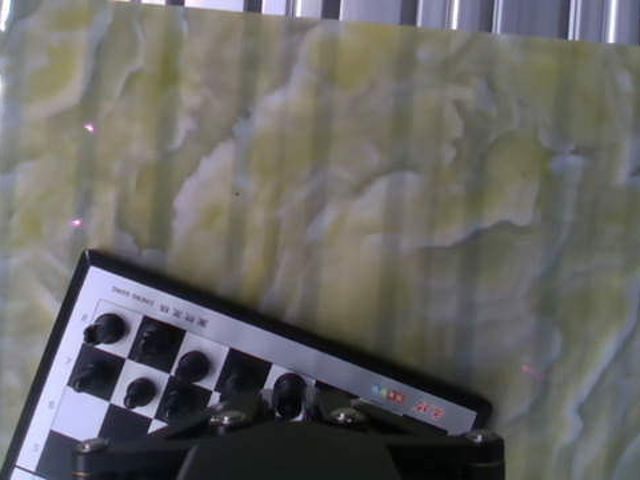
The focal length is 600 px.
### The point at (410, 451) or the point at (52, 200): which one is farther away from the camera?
the point at (52, 200)

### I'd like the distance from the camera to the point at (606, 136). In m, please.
0.295 m

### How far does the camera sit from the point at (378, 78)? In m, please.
0.294 m

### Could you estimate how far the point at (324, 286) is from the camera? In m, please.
0.294 m

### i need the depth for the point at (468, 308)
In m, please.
0.295 m

